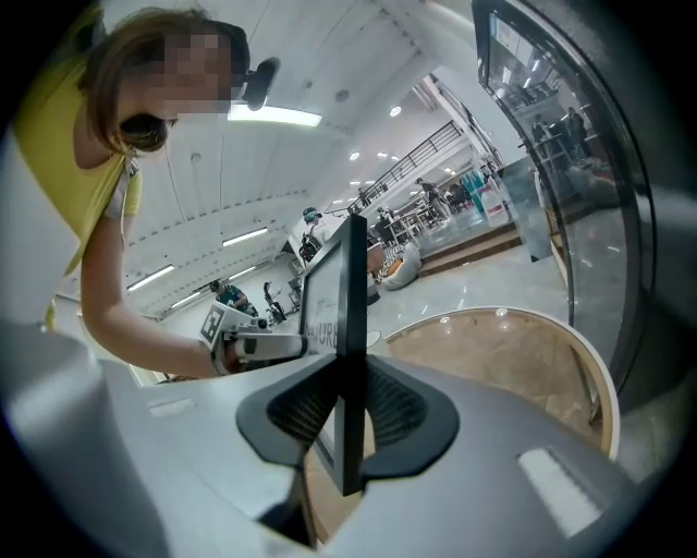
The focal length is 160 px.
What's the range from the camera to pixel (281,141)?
~204.6 cm
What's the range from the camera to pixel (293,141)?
~217.4 cm
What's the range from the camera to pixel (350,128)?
~244.5 cm
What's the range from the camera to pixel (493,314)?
~34.3 cm
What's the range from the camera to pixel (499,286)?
~103.6 cm
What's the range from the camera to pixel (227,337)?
~19.1 cm
